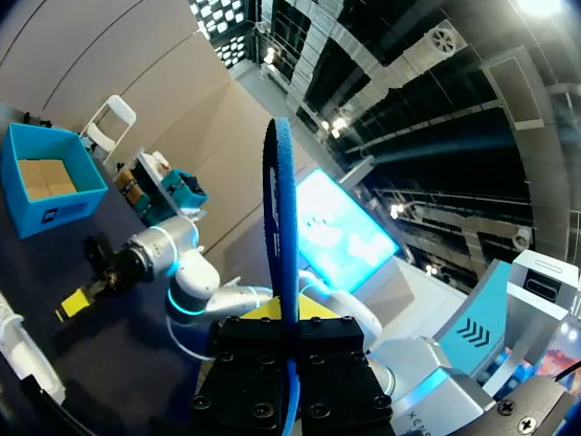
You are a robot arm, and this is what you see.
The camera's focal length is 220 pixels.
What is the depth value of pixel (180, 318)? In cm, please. The depth of pixel (180, 318) is 43.0 centimeters.
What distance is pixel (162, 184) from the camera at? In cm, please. The range from the camera to pixel (162, 184) is 153.6 centimeters.
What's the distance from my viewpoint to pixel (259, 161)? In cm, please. The depth of pixel (259, 161) is 228.0 centimeters.
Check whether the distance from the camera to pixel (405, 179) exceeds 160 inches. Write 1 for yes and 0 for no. 1
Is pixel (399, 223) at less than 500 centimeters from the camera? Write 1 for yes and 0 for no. 0
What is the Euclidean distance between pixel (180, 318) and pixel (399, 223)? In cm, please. The distance from pixel (180, 318) to pixel (399, 223) is 949.1 centimeters.
